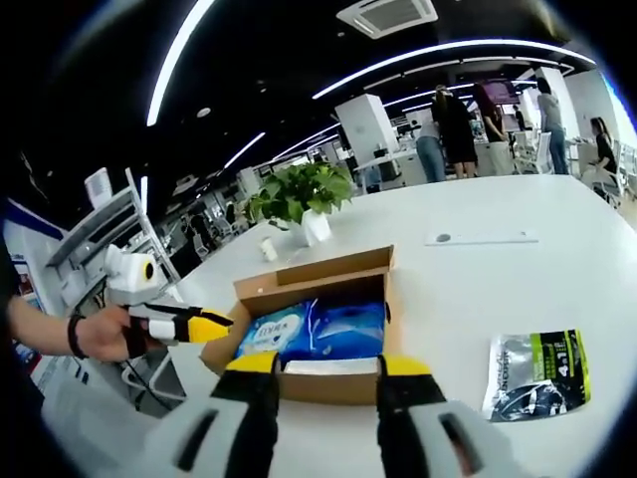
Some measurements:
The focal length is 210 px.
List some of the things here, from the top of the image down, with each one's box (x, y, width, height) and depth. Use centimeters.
1. green potted plant: [245, 162, 107, 84]; 65.5 cm
2. white office chair: [216, 217, 17, 21]; 536.0 cm
3. white office chair: [193, 234, 17, 26]; 429.5 cm
4. open cardboard box: [201, 246, 200, 159]; 35.4 cm
5. blue plastic package: [236, 301, 81, 61]; 30.7 cm
6. blue plastic package: [311, 303, 74, 56]; 25.1 cm

